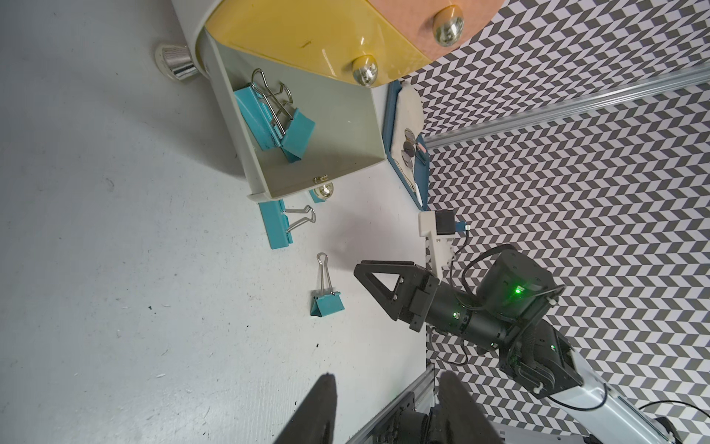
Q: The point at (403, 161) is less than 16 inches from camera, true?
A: No
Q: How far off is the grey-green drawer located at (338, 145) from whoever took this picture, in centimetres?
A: The grey-green drawer located at (338, 145) sits about 34.2 centimetres away.
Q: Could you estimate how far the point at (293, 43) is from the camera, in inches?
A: The point at (293, 43) sits about 6.5 inches away.
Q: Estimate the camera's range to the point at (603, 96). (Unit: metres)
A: About 0.691 metres.
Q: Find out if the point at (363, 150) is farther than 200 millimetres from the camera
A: Yes
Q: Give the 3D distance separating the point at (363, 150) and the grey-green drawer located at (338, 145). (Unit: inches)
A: It's about 1.4 inches.
